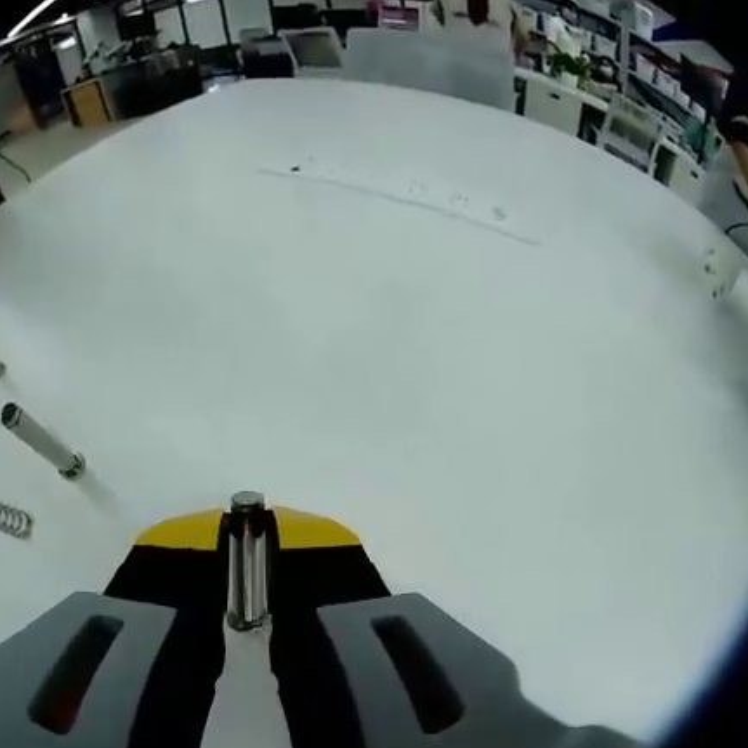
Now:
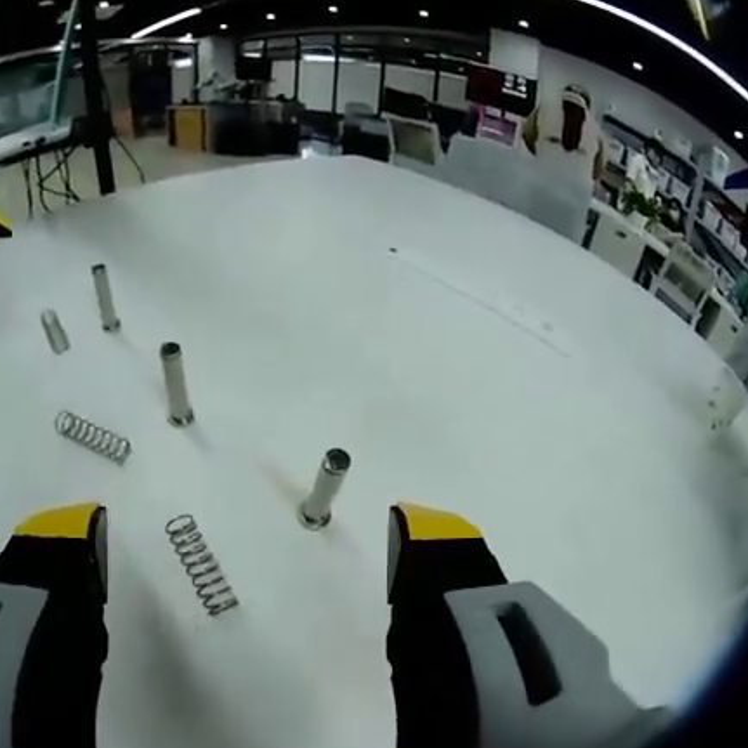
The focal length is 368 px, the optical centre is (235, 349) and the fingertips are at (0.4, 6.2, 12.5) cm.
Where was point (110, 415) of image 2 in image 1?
[9, 483]
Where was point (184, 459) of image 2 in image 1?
[82, 514]
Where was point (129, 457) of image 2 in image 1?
[32, 528]
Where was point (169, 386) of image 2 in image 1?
[33, 446]
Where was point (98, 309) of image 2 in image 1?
out of view
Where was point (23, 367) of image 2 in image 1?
out of view
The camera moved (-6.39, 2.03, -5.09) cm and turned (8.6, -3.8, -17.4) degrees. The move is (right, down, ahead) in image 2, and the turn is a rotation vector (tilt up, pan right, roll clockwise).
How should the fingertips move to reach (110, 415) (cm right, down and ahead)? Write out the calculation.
Same point in image 1: (9, 483)
Lens distortion: too large to triangulate
Depth by eye ≈ 23.0 cm
Right of the camera ≈ -8.3 cm
Down from the camera ≈ 4.4 cm
Offset = (right, down, depth) - fingertips = (-8.3, 4.4, 23.0) - (0.4, 6.2, 12.5) = (-8.7, -1.8, 10.5) cm
Would the fingertips close on that exact spot? no
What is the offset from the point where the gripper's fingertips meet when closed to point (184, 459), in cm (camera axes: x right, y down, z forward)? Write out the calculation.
Same point in image 1: (82, 514)
Lens distortion: too large to triangulate
Depth by eye ≈ 20.5 cm
Right of the camera ≈ -2.9 cm
Down from the camera ≈ 6.3 cm
Offset = (right, down, depth) - fingertips = (-2.9, 6.3, 20.5) - (0.4, 6.2, 12.5) = (-3.3, 0.1, 8.0) cm
Would the fingertips close on that exact spot? no
